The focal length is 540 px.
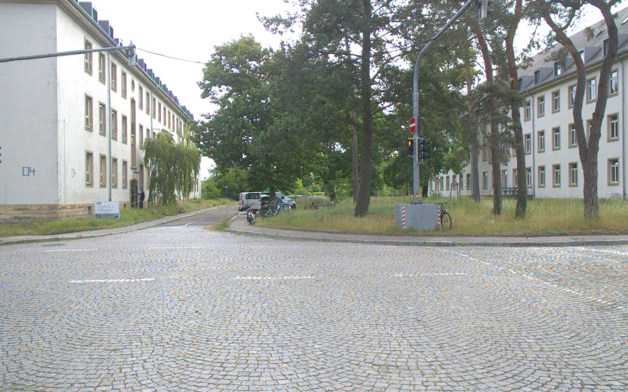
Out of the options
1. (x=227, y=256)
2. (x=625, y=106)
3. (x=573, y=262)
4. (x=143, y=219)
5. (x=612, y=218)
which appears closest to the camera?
(x=573, y=262)

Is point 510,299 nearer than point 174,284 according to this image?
Yes

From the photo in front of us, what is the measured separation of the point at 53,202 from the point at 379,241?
20.3m

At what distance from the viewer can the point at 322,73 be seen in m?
25.9

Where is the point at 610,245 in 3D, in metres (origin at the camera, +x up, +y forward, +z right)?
(-1.42, 16.28, 8.93)

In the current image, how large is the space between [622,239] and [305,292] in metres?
13.2

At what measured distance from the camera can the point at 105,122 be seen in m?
39.0

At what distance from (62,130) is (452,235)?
74.6 feet

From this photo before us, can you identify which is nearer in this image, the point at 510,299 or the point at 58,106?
the point at 510,299

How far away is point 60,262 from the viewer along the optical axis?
12670 mm

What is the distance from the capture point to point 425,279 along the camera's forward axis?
31.9ft

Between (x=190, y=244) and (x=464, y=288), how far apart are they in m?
10.4

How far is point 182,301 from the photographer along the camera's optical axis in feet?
25.7

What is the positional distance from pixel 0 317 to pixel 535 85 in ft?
195

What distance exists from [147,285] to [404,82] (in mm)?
16449

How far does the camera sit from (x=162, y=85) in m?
66.4

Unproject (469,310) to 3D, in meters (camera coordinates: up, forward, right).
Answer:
(-1.47, 7.28, 2.08)

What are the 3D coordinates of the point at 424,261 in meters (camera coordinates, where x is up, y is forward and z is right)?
(-1.41, 12.27, 2.49)

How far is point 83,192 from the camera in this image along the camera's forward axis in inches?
1345

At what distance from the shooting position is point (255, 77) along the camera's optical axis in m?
38.8

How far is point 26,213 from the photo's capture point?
30.0 meters

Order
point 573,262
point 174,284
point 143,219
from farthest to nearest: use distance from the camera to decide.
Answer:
point 143,219, point 573,262, point 174,284
